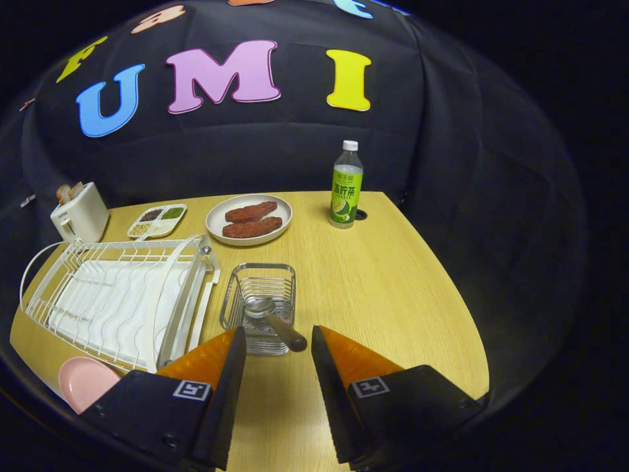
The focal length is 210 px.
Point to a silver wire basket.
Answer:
[259, 292]

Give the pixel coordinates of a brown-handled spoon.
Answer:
(274,319)

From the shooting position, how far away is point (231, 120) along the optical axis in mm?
537

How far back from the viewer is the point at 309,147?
2.161 ft

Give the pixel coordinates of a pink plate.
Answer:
(86, 382)

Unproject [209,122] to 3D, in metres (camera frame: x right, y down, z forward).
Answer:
(-0.303, -0.410, 0.520)

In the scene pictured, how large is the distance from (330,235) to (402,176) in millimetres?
567

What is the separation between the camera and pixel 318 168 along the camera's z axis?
71.7cm

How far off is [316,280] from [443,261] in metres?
0.695

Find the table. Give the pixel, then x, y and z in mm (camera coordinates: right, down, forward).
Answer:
(379, 288), at (116, 102, 352)

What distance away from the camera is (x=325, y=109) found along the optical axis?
580 millimetres

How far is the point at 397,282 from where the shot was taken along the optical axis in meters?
0.366

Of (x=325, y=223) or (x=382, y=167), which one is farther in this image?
(x=382, y=167)

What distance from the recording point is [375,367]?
3.34 inches

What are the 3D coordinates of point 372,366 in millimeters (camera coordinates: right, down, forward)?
(33, 73, 87)

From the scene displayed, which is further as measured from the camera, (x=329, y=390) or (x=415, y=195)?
(x=415, y=195)

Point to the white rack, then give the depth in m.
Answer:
(117, 298), 0.241 m

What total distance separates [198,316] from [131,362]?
0.458 ft

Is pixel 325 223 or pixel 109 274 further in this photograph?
pixel 325 223

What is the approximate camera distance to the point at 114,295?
244 mm

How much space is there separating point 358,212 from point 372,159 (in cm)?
33.0

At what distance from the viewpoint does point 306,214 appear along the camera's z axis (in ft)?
1.780
